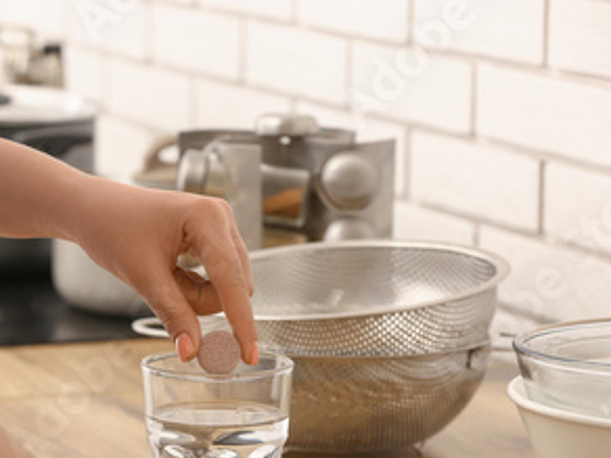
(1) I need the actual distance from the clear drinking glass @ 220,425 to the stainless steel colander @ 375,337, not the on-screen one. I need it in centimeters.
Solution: ~23.3 cm
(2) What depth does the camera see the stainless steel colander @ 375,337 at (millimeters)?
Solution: The stainless steel colander @ 375,337 sits about 1563 mm away.
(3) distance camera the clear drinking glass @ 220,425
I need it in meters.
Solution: Around 1.362 m.
